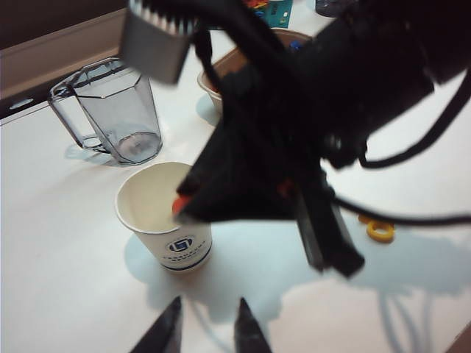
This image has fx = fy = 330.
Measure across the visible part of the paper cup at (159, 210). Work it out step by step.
True size: about 9.7 cm
Edges: (146, 168), (180, 271)
Size in pixels = sqrt((180 - 146)^2 + (271 - 168)^2) = 108 px
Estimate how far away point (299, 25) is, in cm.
61.9
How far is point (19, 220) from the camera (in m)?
0.364
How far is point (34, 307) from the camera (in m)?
0.297
